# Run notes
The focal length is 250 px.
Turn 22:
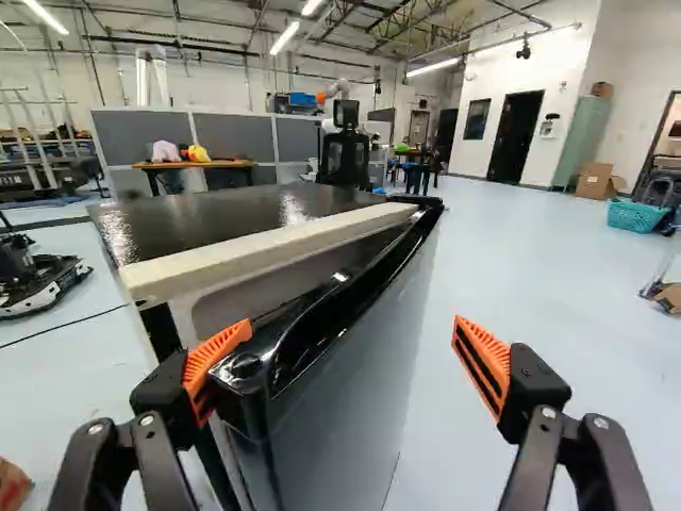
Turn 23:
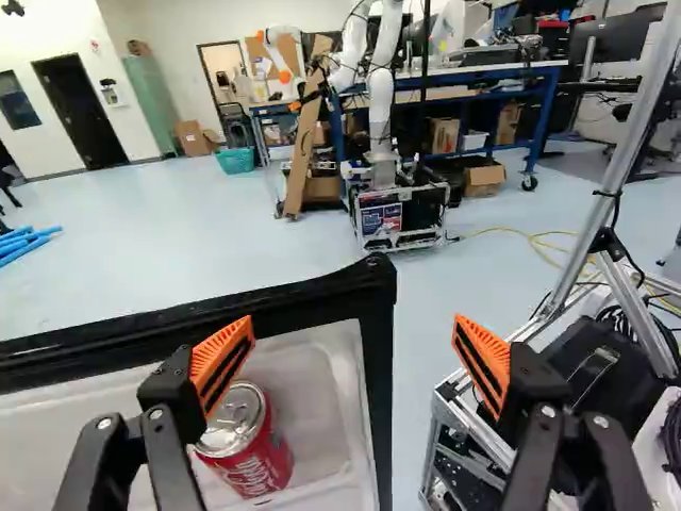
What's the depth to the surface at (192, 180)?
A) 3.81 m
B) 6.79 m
A
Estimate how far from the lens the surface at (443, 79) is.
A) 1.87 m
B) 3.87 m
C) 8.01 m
A
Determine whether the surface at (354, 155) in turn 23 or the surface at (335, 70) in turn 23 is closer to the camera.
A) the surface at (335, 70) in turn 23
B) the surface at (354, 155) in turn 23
A
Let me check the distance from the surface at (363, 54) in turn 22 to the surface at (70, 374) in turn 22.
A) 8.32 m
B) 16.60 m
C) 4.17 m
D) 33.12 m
A
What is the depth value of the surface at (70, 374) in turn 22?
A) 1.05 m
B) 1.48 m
A
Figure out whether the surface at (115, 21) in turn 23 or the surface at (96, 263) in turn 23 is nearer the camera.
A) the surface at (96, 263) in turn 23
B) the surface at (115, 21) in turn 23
A
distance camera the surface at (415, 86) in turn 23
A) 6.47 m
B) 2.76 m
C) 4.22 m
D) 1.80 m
D
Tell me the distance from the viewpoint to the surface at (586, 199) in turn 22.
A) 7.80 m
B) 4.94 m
B
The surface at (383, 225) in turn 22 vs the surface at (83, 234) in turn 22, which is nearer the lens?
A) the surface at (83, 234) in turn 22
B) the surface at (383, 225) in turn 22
B
